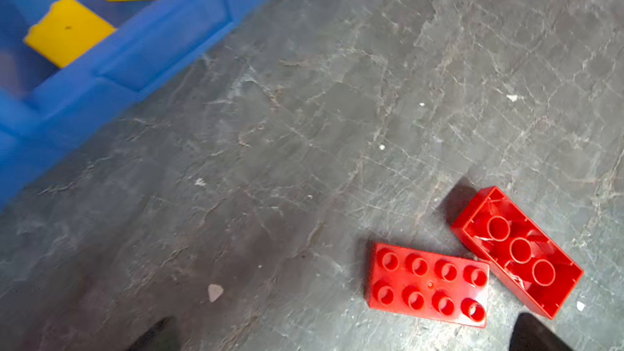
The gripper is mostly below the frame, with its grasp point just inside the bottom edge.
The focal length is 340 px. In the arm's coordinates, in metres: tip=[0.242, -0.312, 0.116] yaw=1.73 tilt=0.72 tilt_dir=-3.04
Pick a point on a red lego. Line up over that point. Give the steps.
Red lego: at (494, 229)
Where the gripper would land: (333, 283)
Error right in the picture ≈ 0.092 m
Error up in the picture ≈ 0.029 m
Picture right, in the arm's axes = (cos(yaw), sin(yaw)) = (cos(1.73), sin(1.73)) = (-0.159, 0.987)
Picture up, in the arm's axes = (-sin(yaw), cos(yaw)) = (-0.987, -0.159)
Move = error right · picture right + error up · picture up = 0.092 · (-0.159, 0.987) + 0.029 · (-0.987, -0.159) = (-0.043, 0.086) m
Goal = tip + move = (0.242, -0.312) + (-0.043, 0.086) = (0.199, -0.226) m
Length of the move = √((-0.043)² + 0.086²) = 0.096 m
Lined up to begin with (within 0.02 m)? 0.096 ≥ 0.02, so no
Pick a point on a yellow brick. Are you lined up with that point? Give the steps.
Yellow brick: at (72, 29)
Where the gripper would land: (333, 283)
Error right in the picture ≈ -0.141 m
Error up in the picture ≈ 0.125 m
Picture right, in the arm's axes = (cos(yaw), sin(yaw)) = (cos(1.73), sin(1.73)) = (-0.159, 0.987)
Picture up, in the arm's axes = (-sin(yaw), cos(yaw)) = (-0.987, -0.159)
Move = error right · picture right + error up · picture up = -0.141 · (-0.159, 0.987) + 0.125 · (-0.987, -0.159) = (-0.101, -0.159) m
Goal = tip + move = (0.242, -0.312) + (-0.101, -0.159) = (0.141, -0.471) m
Length of the move = √((-0.101)² + (-0.159)²) = 0.188 m
Lined up (within 0.02 m)? 0.188 ≥ 0.02, so no
